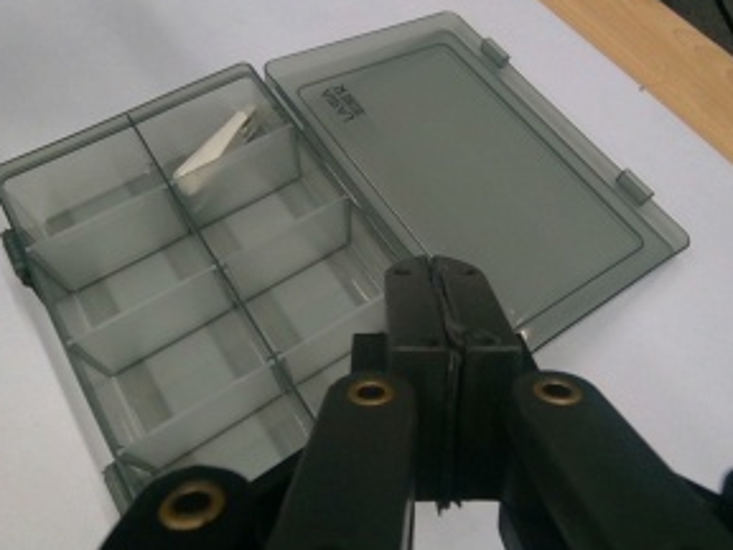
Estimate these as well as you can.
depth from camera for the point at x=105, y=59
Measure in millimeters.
Somewhere near 334 mm.
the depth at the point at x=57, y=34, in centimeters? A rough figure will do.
Somewhere near 34 cm.
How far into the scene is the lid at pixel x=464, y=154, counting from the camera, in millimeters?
Around 307 mm.
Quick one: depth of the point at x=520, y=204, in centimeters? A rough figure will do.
It's about 29 cm away.
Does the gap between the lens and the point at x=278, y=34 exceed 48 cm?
no
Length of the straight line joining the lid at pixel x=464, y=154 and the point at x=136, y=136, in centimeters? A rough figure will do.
17 cm or so.
